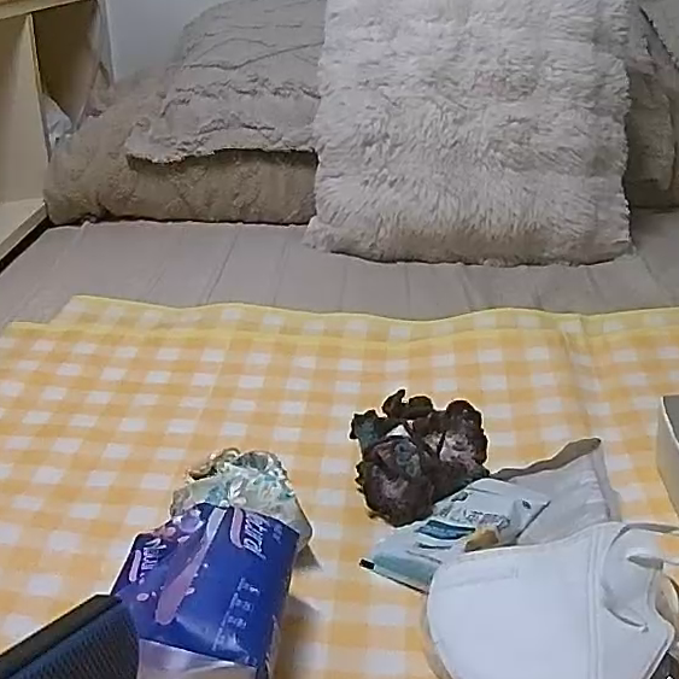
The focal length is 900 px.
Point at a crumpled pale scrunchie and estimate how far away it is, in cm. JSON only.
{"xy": [244, 479], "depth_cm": 50.5}
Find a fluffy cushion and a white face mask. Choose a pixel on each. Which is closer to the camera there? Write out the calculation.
Fluffy cushion: at (474, 105), depth ≈ 93.5 cm
White face mask: at (552, 630), depth ≈ 38.4 cm
Compare the depths: 38.4 < 93.5
Answer: white face mask
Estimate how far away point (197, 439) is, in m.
0.630
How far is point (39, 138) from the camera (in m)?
1.049
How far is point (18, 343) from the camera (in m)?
0.737
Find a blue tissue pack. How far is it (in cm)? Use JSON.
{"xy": [211, 591], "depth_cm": 38.5}
